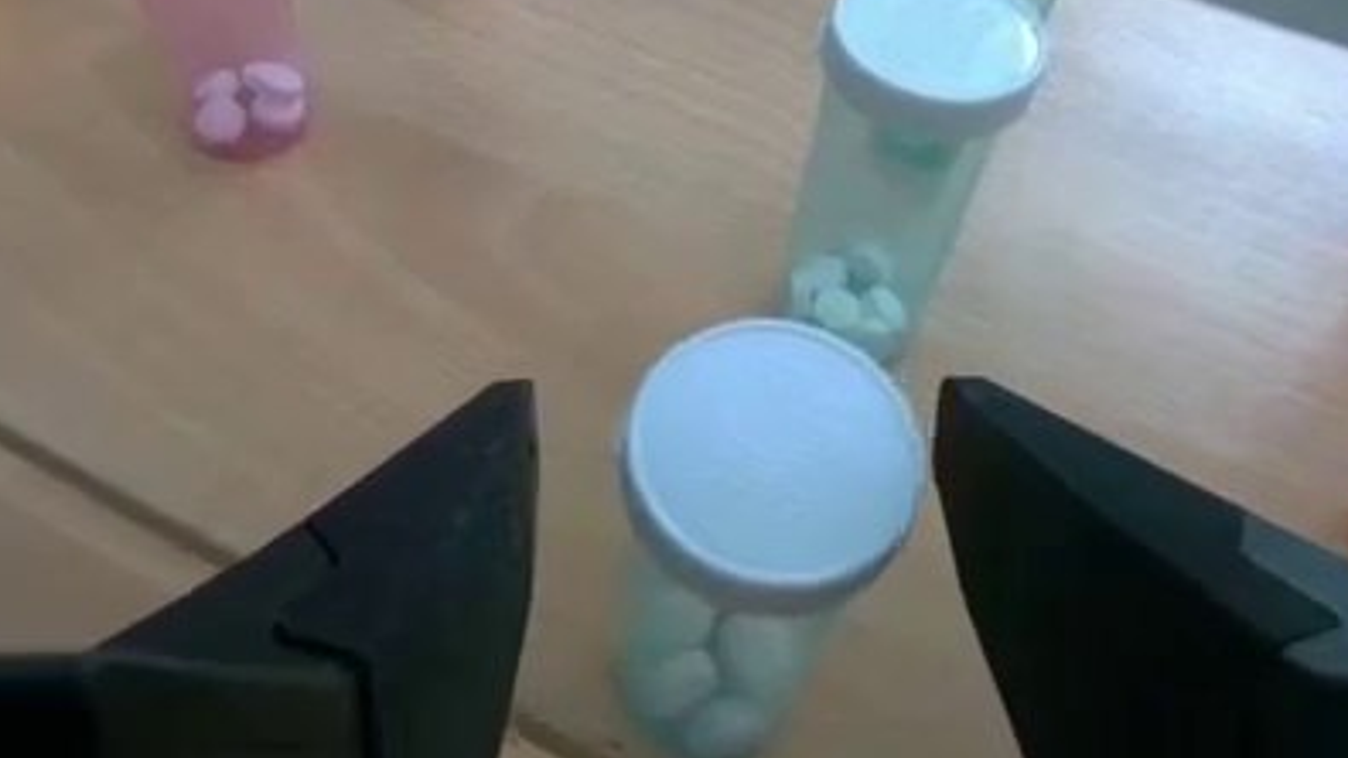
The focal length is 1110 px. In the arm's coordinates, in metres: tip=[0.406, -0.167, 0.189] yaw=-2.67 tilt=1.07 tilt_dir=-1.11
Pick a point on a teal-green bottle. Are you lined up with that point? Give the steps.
Teal-green bottle: pixel (759, 513)
Going straight down, the gripper lands at: (758, 421)
Error right in the image ≈ -0.002 m
Error up in the image ≈ -0.016 m
Image right, in the arm's axes = (cos(yaw), sin(yaw)) = (cos(-2.67), sin(-2.67)) = (-0.891, -0.454)
Image up, in the arm's axes = (-sin(yaw), cos(yaw)) = (0.454, -0.891)
Move = error right × image right + error up × image up = -0.002 × (-0.891, -0.454) + (-0.016) × (0.454, -0.891) = (-0.005, 0.015) m
New position = tip + move = (0.406, -0.167) + (-0.005, 0.015) = (0.401, -0.152) m
Distance to move = √((-0.005)² + 0.015²) = 0.016 m
Lined up (within 0.02 m)? 0.016 < 0.02, so yes
